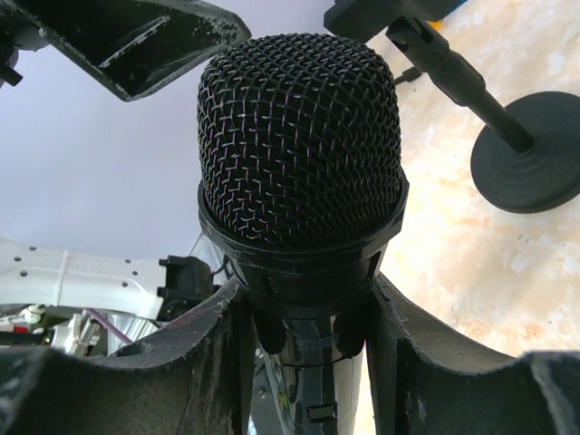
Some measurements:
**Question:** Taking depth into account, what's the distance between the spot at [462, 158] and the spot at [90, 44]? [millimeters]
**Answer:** Just about 333 mm.

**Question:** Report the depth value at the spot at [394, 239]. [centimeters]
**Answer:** Approximately 42.8 cm.

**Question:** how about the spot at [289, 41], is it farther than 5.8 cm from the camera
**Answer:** Yes.

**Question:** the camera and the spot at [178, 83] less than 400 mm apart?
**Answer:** No.

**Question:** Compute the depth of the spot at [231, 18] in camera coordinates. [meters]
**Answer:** The camera is 0.175 m from the spot at [231, 18].

